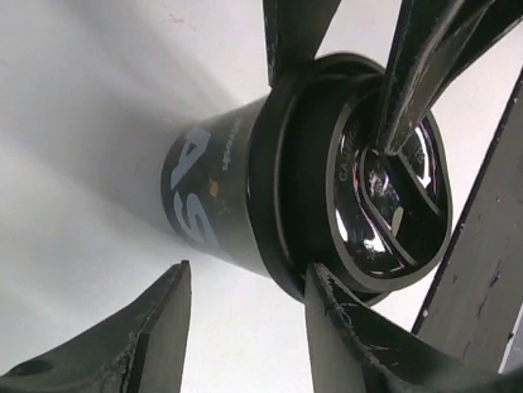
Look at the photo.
Tell me the along-axis distance from the gripper's tips to the black cup near <274, 188>. Use centimetres. Tell me briefly.
Estimated 1.9 cm.
Does the hand's line of travel pass the black cup near <274, 188> at a distance of 4.6 cm or less?
Yep.
